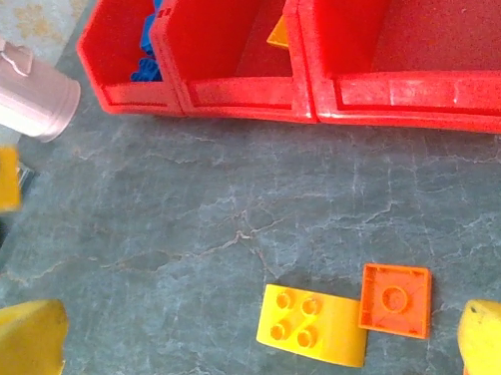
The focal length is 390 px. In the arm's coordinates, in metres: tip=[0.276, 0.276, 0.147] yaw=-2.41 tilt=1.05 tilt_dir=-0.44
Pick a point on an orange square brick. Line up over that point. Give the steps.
Orange square brick: pixel (396, 290)
Going straight down, the gripper lands at: (414, 345)
Offset right in the image: about -0.002 m
Offset up in the image: about 0.025 m
Image right, in the arm's axes = (cos(yaw), sin(yaw)) = (cos(-2.41), sin(-2.41)) = (-0.744, -0.668)
Image up, in the arm's axes = (-sin(yaw), cos(yaw)) = (0.668, -0.744)
Move = offset right * image right + offset up * image up = -0.002 * (-0.744, -0.668) + 0.025 * (0.668, -0.744) = (0.018, -0.017) m
Target = tip + move = (0.276, 0.276) + (0.018, -0.017) = (0.294, 0.259) m
Distance to move = sqrt(0.018^2 + (-0.017)^2) = 0.025 m
Lined up already (within 0.02 m)? 0.025 >= 0.02, so no
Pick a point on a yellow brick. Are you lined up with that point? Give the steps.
Yellow brick: pixel (310, 324)
Going straight down, the gripper lands at: (414, 345)
Offset right in the image: about -0.045 m
Offset up in the image: about 0.011 m
Image right, in the arm's axes = (cos(yaw), sin(yaw)) = (cos(-2.41), sin(-2.41)) = (-0.744, -0.668)
Image up, in the arm's axes = (-sin(yaw), cos(yaw)) = (0.668, -0.744)
Move = offset right * image right + offset up * image up = -0.045 * (-0.744, -0.668) + 0.011 * (0.668, -0.744) = (0.041, 0.022) m
Target = tip + move = (0.276, 0.276) + (0.041, 0.022) = (0.317, 0.298) m
Distance to move = sqrt(0.041^2 + 0.022^2) = 0.047 m
Lined up (within 0.02 m)? 0.047 >= 0.02, so no
